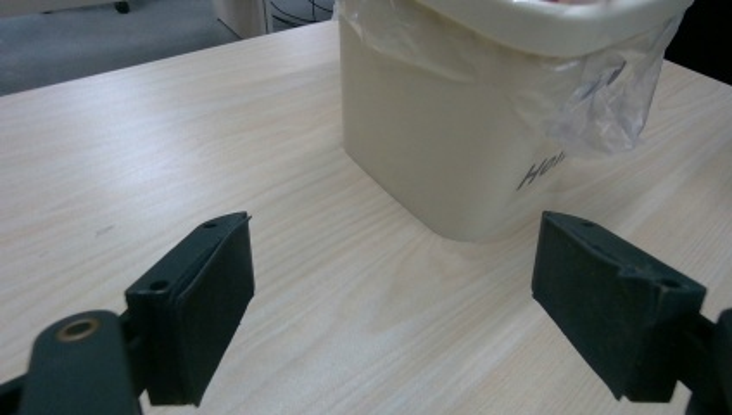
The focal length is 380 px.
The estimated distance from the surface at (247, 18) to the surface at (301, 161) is one hundred seventy centimetres.
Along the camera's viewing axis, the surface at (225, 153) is twenty-nine centimetres out.
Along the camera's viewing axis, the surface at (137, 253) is twenty-two centimetres out.
